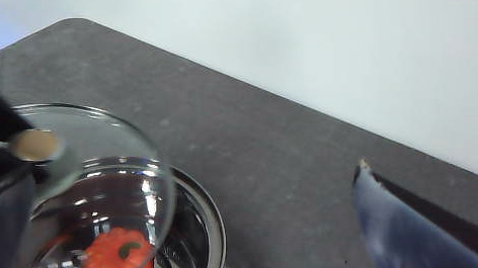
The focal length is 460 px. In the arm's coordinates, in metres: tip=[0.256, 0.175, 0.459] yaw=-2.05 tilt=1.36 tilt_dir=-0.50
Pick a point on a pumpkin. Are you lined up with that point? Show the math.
Pumpkin: at (118, 264)
Where the gripper would land, going straight down: below the image
Error right in the image ≈ -0.047 m
Error up in the image ≈ 0.208 m
Image right, in the arm's axes = (cos(yaw), sin(yaw)) = (cos(-2.05), sin(-2.05)) = (-0.461, -0.887)
Image up, in the arm's axes = (-sin(yaw), cos(yaw)) = (0.887, -0.461)
Move = error right × image right + error up × image up = -0.047 × (-0.461, -0.887) + 0.208 × (0.887, -0.461) = (0.206, -0.054) m
Goal = tip + move = (0.256, 0.175) + (0.206, -0.054) = (0.462, 0.121) m
Length of the move = √(0.206² + (-0.054)²) = 0.213 m
Lined up (within 0.02 m)? 0.213 ≥ 0.02, so no
